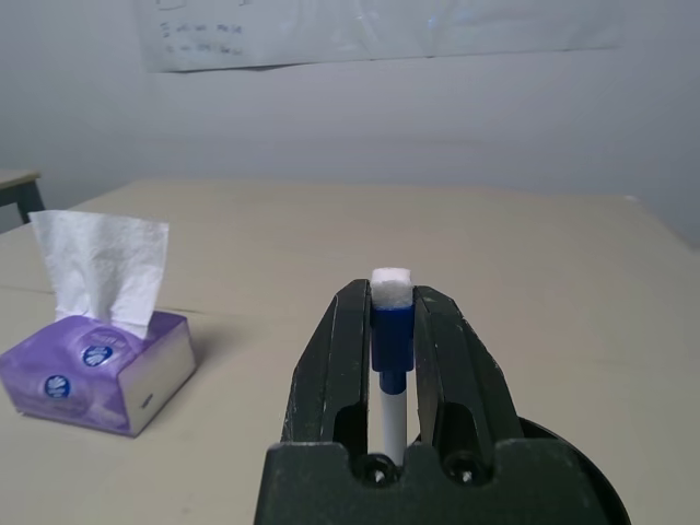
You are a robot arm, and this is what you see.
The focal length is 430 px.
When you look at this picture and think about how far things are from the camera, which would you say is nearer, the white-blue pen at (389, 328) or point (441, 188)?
white-blue pen at (389, 328)
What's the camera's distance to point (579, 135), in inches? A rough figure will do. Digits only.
48
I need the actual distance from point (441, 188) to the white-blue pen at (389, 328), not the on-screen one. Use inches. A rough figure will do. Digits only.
36
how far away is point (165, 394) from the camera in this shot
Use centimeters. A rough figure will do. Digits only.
38
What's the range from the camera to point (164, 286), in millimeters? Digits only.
594
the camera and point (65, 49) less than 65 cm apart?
No
